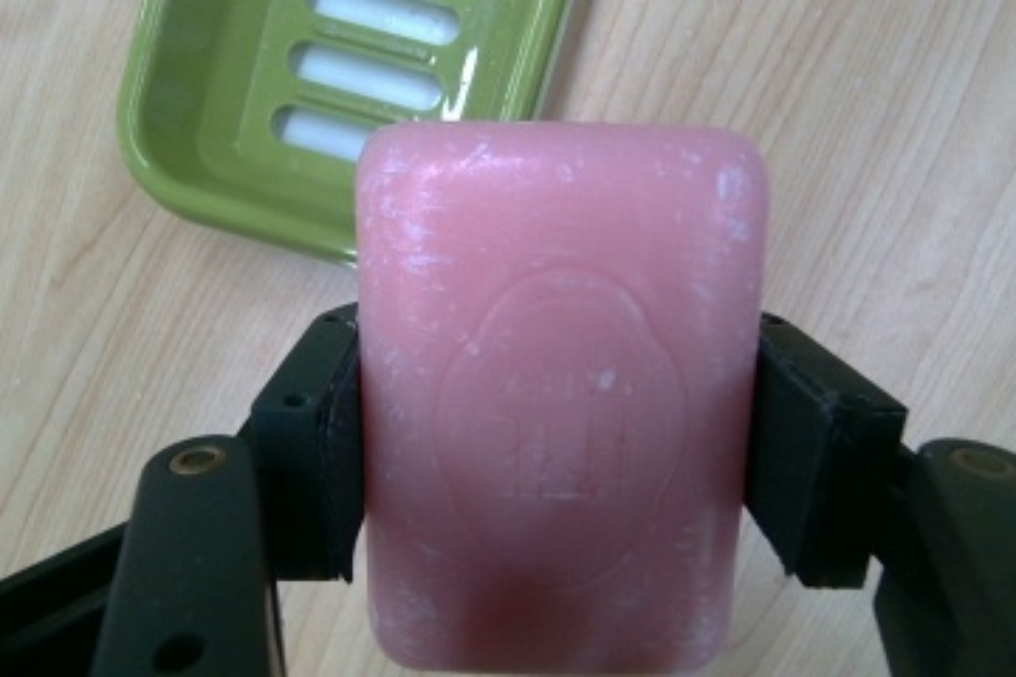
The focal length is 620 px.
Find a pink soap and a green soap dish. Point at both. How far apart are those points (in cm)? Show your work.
Pink soap: pixel (563, 238), depth ≈ 6.6 cm
Green soap dish: pixel (263, 83), depth ≈ 16.3 cm
Difference in the image plane ≈ 8.8 cm
Depth difference = 16.3 − 6.6 = 9.7 cm
Straight-line distance = √(difference in the image plane² + depth difference²) = √(8.8² + 9.7²) = 13.1 cm
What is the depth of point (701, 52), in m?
0.16
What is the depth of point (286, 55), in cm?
16.2
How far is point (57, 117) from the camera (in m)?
0.18
